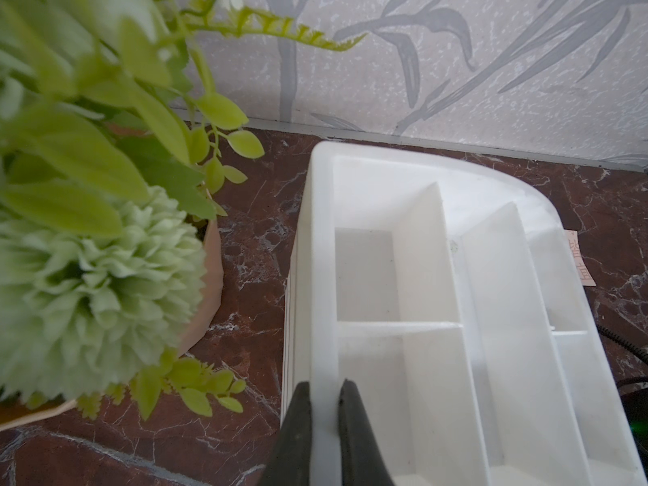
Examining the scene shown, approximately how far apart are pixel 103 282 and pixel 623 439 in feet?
0.781

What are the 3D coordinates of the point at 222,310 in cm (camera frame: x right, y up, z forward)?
(-12.4, -7.8, 33.7)

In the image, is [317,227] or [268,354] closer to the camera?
[317,227]

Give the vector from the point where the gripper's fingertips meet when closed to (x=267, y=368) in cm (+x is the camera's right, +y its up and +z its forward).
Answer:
(-6.8, -8.9, 22.8)

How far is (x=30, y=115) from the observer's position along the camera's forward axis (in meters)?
0.059

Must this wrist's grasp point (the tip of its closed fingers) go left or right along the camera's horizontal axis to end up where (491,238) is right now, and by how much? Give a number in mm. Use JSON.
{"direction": "right", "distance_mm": 102}

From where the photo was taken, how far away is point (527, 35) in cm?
35.7

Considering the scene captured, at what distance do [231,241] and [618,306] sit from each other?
620 mm

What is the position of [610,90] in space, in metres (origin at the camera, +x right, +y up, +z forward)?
(0.463, 0.232, 0.433)

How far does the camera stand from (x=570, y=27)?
1.144 feet

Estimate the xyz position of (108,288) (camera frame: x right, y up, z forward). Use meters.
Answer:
(-0.057, -0.011, 0.073)

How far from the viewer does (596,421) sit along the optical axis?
147 millimetres

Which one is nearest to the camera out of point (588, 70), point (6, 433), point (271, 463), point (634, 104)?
point (271, 463)

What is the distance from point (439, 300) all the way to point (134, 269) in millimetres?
128

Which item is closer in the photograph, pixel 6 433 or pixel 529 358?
pixel 529 358

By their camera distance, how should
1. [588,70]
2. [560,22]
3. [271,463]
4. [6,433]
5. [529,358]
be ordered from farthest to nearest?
[588,70] → [560,22] → [6,433] → [529,358] → [271,463]

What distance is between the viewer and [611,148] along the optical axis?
55.6cm

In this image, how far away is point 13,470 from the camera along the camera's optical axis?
25.9 centimetres

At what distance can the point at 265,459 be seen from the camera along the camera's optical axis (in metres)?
0.294

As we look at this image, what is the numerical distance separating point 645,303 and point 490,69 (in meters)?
0.452

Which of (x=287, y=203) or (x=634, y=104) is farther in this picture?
(x=634, y=104)

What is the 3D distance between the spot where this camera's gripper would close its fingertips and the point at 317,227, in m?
0.057

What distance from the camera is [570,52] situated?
37.9 centimetres

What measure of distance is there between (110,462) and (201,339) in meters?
0.128

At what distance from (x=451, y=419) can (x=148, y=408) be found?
0.132 metres

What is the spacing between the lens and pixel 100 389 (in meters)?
0.079

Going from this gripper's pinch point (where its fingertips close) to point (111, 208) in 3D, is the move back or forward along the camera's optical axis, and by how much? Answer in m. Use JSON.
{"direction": "back", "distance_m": 0.025}
